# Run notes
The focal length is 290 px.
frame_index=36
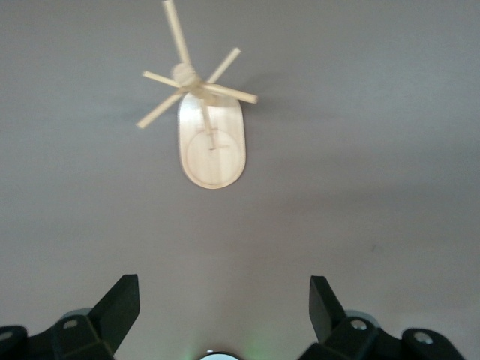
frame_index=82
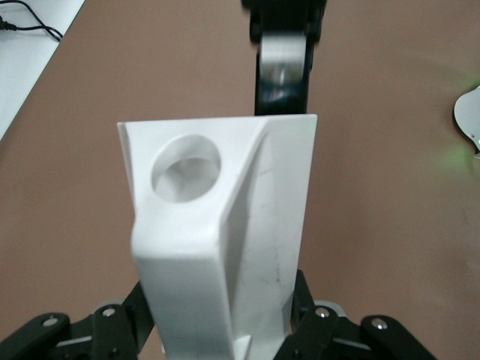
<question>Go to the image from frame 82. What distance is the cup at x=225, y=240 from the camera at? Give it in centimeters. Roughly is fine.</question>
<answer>Maybe 11 cm.</answer>
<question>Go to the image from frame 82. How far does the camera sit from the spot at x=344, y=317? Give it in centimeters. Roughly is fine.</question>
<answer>Its depth is about 12 cm.</answer>
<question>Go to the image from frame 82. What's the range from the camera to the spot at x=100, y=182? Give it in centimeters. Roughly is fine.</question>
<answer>Around 57 cm.</answer>
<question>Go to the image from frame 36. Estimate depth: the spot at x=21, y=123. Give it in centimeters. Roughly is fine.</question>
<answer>Roughly 61 cm.</answer>
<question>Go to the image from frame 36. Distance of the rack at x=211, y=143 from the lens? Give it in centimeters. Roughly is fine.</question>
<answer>That's 60 cm.</answer>
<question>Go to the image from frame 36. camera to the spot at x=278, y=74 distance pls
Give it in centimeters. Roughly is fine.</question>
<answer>60 cm, roughly.</answer>
